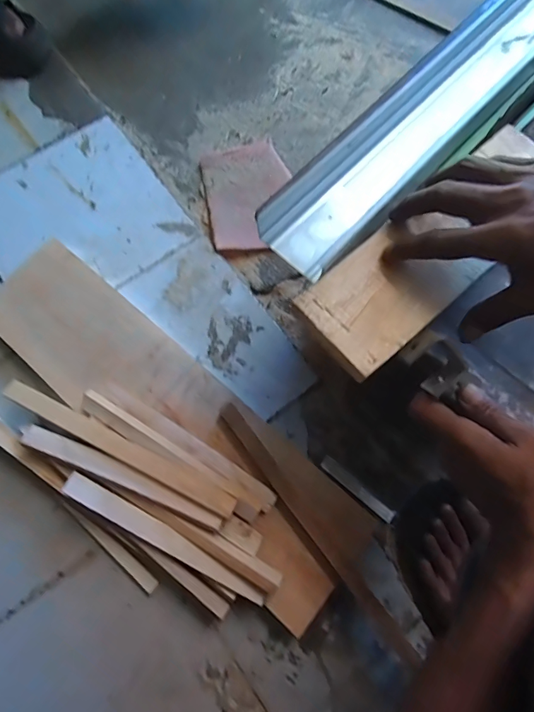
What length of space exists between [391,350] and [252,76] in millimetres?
653

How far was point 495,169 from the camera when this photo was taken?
0.958 ft

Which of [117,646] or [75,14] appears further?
[75,14]

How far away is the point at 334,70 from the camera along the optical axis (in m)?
0.73

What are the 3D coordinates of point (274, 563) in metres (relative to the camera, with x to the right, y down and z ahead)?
(0.008, 0.242, 0.475)

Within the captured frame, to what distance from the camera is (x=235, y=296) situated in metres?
0.61

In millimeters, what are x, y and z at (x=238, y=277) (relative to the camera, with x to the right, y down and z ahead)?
(-44, -120, 624)

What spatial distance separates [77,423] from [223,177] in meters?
0.44

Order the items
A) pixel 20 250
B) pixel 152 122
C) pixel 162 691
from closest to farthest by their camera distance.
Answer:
pixel 162 691 < pixel 20 250 < pixel 152 122

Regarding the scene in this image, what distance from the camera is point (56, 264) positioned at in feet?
1.90

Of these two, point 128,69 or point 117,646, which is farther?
point 128,69

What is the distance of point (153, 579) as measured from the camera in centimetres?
49.6

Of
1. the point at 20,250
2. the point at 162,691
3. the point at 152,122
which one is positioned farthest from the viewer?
the point at 152,122

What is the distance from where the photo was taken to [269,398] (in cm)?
56.8

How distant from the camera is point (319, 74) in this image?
0.73 meters

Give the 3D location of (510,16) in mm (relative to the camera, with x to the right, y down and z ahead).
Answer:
(258, -359, 431)

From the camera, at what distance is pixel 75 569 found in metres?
0.51

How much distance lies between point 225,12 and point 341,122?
32.3 centimetres

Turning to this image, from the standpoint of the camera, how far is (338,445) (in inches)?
21.99

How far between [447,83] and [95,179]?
1.718ft

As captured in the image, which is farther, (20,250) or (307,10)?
(307,10)

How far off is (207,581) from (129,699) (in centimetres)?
15.7

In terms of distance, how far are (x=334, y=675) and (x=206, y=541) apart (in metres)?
0.22
